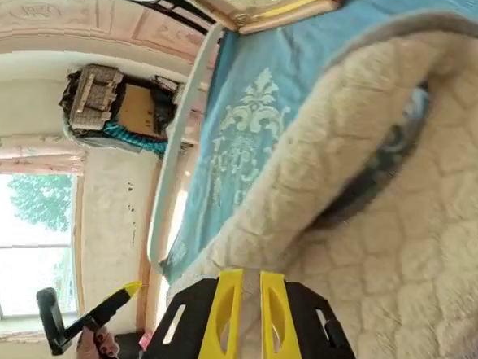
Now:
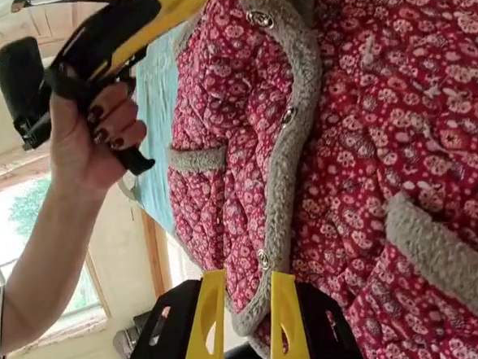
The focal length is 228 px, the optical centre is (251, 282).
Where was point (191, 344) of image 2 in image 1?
moved
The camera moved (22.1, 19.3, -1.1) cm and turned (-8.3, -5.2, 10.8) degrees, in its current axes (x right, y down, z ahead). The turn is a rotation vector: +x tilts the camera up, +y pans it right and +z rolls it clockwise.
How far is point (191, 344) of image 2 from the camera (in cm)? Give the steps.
In image 1: it moved, so can't triangulate
Depth ≈ 7.8 cm
